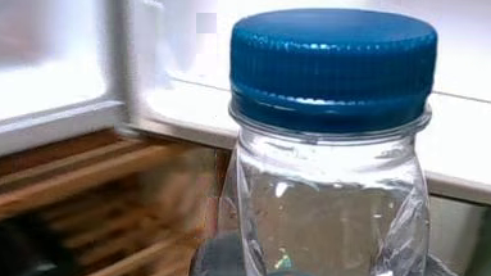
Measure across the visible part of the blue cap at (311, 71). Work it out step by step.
Real size ≈ 2.7 cm
Edge pixels: (230, 71), (433, 71)
Size in the image = 433 - 230 = 203 px
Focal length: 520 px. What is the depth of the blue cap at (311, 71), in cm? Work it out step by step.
Depth = focal length · real size / size in the image = 520 · 2.7 / 203 = 6.9 cm
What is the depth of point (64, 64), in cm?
48.4
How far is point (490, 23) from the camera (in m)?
0.35
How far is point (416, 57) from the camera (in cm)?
6.5
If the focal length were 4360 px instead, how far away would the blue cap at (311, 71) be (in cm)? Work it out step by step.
Depth = focal length · real size / size in the image = 4360 · 2.7 / 203 = 58.0 cm
